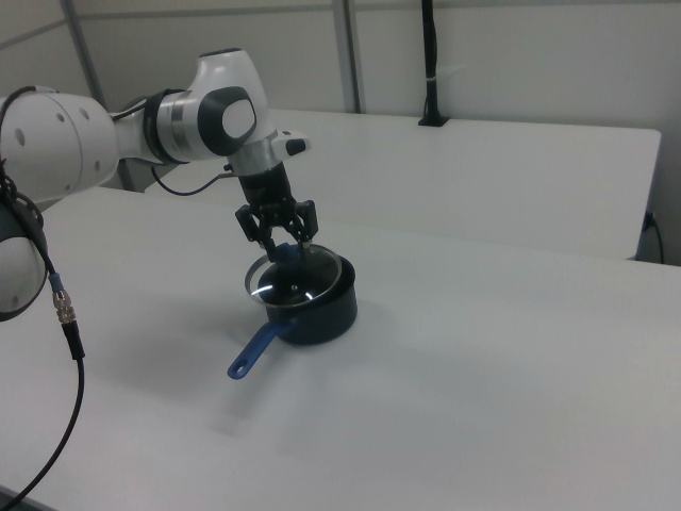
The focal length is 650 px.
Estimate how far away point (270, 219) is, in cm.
105.5
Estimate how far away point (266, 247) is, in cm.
109.2
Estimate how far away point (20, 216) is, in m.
0.578
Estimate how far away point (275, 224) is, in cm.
105.7
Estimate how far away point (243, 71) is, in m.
0.923
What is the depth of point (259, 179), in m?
0.991
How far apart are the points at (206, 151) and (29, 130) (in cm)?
28.5
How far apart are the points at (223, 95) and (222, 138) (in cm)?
6.0
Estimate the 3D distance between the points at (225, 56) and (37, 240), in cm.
42.9
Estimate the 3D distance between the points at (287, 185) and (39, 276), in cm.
49.6
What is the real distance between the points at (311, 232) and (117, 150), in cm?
39.1
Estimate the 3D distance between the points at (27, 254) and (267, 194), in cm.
47.4
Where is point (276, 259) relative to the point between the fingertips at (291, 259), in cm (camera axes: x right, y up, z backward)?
-2.7, 0.0, -1.2
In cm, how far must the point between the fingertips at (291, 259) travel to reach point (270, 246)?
4.1
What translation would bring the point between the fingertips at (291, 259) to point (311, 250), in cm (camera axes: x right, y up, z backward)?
3.5, 1.4, 2.3
